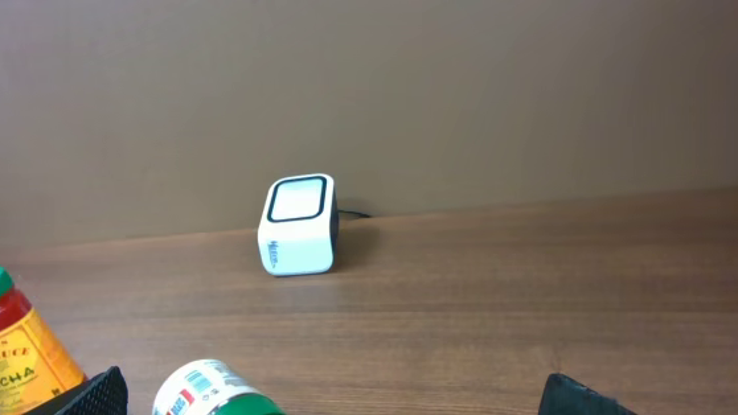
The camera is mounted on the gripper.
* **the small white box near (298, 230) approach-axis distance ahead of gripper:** 38.5 cm
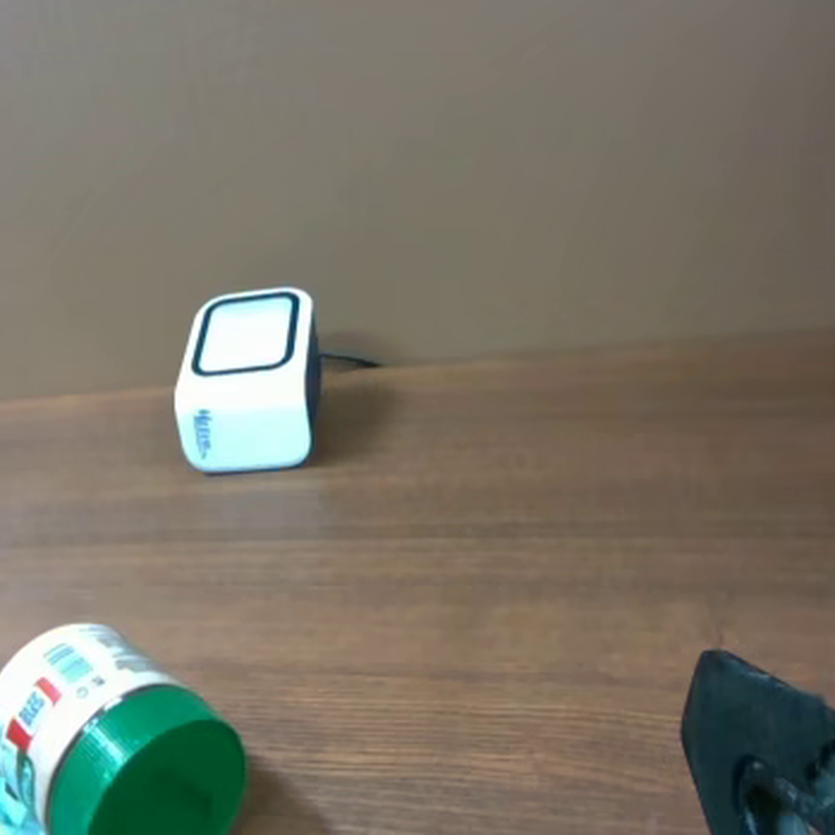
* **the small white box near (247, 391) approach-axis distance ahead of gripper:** 38.6 cm
